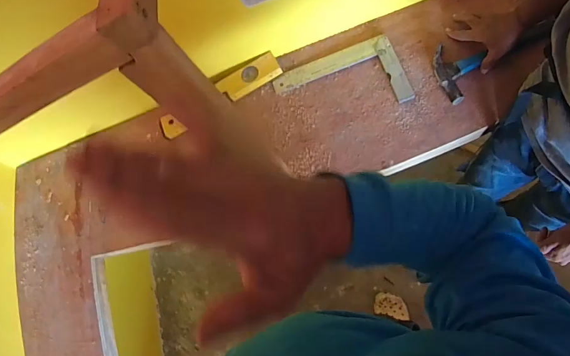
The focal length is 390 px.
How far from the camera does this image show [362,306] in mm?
1295

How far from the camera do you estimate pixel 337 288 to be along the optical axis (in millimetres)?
1323

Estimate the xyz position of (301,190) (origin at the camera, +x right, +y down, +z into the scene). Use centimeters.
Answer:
(0.9, 0.7, 22.4)

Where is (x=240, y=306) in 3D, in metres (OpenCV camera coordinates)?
(-0.020, 0.065, 0.183)

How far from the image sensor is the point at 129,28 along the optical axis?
0.709 feet

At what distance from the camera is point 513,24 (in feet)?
1.817

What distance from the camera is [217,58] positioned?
0.748 meters

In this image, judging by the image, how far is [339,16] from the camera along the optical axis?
2.346ft

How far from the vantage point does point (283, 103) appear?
760 millimetres

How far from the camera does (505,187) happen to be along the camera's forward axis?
737 millimetres

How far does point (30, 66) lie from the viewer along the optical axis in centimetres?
22.8
